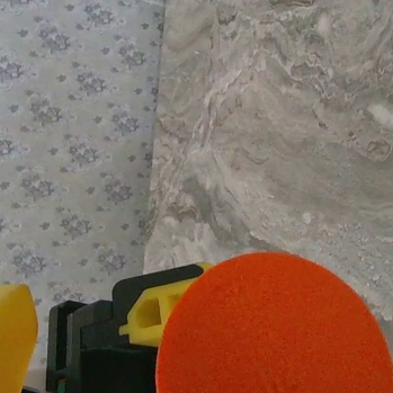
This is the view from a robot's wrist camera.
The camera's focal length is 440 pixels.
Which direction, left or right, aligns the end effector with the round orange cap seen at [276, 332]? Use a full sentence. Measured against the claw, the round orange cap seen at [276, 332] lies right.
